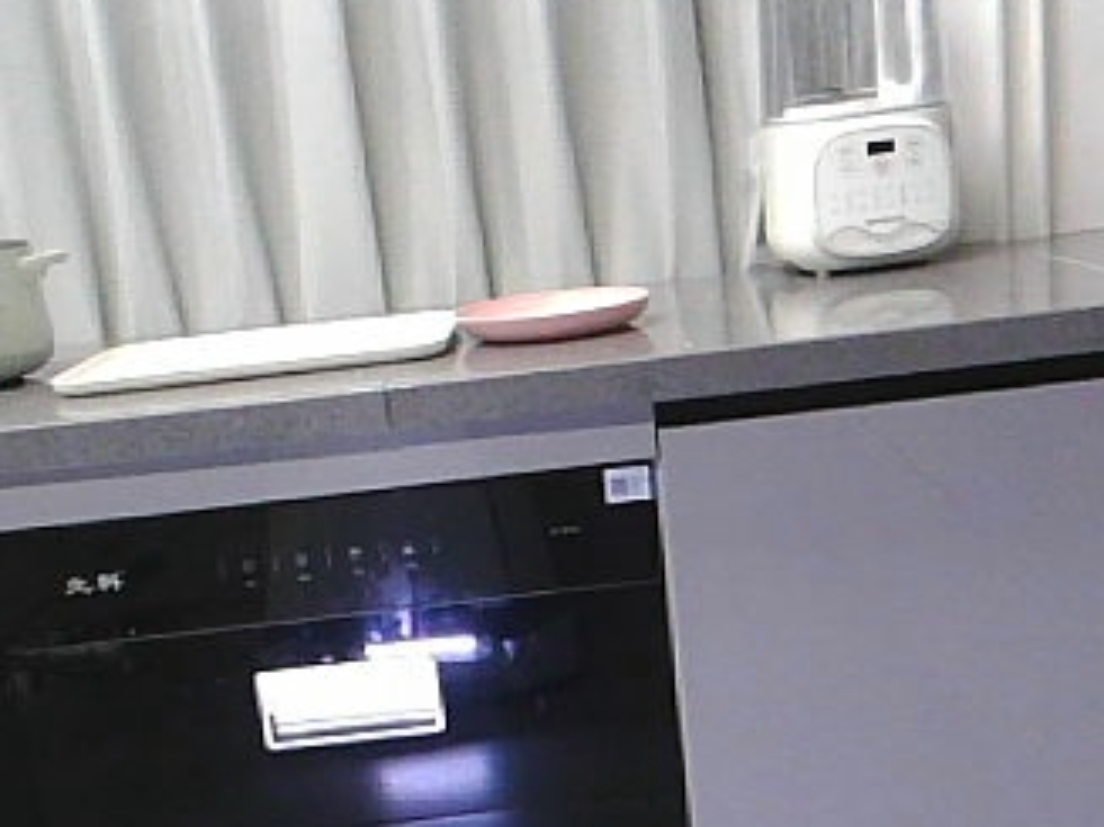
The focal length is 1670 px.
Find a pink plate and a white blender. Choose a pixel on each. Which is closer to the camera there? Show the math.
Pink plate: pixel (538, 315), depth ≈ 157.8 cm
White blender: pixel (859, 136), depth ≈ 178.6 cm
Comparison: 157.8 < 178.6
Closer to the camera: pink plate
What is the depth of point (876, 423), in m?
1.45
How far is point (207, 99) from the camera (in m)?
1.94
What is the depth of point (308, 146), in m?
1.97
